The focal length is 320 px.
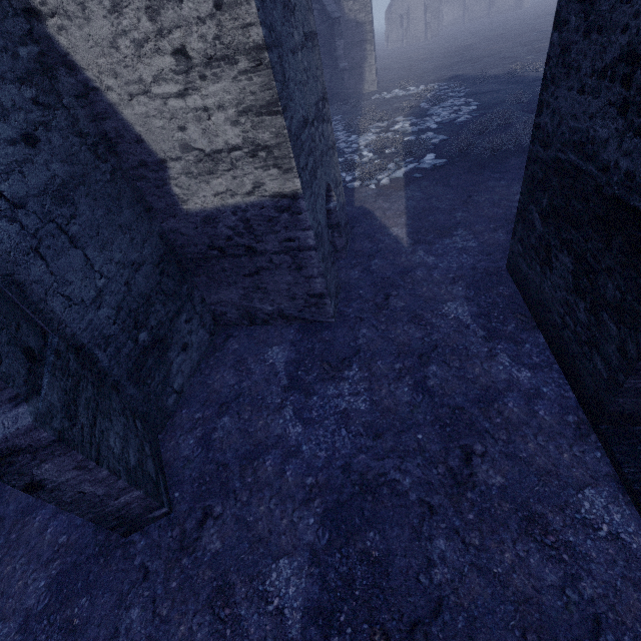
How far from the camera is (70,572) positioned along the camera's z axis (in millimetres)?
3863

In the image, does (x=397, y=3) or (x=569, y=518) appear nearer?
(x=569, y=518)

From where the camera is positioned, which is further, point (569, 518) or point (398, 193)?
point (398, 193)

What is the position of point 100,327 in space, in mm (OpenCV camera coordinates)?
(-2867, 85, 4180)

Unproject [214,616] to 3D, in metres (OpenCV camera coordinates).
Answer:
(-1.08, 3.01, 3.26)

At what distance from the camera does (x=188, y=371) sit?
19.0 ft

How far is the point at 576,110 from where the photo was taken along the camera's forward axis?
3.59 meters

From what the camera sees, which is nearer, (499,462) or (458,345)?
(499,462)

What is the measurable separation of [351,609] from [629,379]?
3.49 metres

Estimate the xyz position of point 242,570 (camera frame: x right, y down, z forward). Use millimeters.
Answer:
(-849, 2733, 3506)

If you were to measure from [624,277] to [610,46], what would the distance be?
215 cm

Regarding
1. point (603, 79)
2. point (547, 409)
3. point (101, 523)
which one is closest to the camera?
point (603, 79)

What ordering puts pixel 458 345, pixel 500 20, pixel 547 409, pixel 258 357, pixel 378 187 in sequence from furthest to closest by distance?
pixel 500 20, pixel 378 187, pixel 258 357, pixel 458 345, pixel 547 409

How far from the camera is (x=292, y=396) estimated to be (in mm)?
5102

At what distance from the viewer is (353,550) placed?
3430mm

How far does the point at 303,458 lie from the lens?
4301 millimetres

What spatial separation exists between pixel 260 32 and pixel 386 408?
15.6 feet

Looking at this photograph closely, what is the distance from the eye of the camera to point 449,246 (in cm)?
726

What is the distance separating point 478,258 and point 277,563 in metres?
6.32

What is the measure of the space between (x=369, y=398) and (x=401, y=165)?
993 cm

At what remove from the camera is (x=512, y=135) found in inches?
448

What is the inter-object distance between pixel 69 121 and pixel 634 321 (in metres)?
6.49

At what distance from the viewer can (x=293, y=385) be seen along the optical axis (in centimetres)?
526
